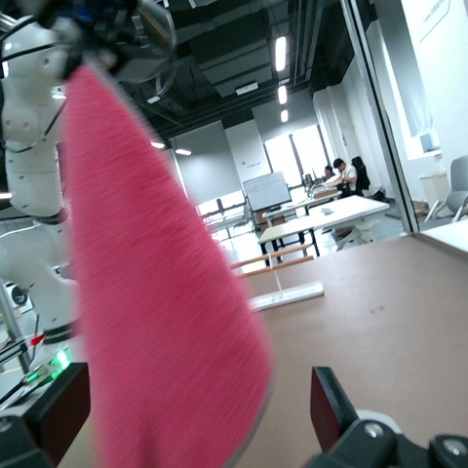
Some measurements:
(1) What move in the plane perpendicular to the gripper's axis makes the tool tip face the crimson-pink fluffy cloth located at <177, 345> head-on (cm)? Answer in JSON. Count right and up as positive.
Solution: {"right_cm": -1.0, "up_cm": 1.7}
